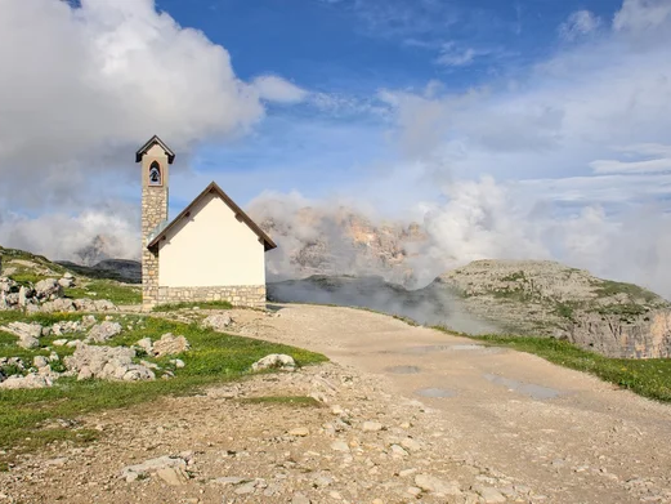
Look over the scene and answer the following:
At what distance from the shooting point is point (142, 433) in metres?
9.37

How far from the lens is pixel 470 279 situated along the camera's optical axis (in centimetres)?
7063

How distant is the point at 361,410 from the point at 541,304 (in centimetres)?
5597

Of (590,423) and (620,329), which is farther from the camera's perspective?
(620,329)

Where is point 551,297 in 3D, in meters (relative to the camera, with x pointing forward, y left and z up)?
(64.09, -26.15, -5.48)

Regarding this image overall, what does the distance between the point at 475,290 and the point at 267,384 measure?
189 ft

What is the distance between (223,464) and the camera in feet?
26.3

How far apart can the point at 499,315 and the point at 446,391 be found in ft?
157

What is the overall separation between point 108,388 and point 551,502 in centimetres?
1044

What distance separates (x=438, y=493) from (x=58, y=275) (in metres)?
54.0

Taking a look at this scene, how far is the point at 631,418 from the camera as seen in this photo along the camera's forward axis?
1206 cm

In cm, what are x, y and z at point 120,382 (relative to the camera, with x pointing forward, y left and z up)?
(1411, 592, -358)

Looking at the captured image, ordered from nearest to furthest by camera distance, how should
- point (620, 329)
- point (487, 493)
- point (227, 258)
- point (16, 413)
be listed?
point (487, 493) → point (16, 413) → point (227, 258) → point (620, 329)

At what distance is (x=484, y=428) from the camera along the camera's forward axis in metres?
11.0

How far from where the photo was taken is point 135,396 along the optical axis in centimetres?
1216

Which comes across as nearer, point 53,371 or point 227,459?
point 227,459

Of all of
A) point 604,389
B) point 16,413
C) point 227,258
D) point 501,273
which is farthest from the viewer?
point 501,273

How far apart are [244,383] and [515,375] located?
886 centimetres

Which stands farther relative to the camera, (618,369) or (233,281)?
(233,281)

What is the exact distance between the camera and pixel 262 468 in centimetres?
794

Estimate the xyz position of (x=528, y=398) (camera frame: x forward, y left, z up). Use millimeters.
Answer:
(13926, -5081, -3874)

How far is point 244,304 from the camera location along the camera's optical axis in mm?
33823

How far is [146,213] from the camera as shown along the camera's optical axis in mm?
35673
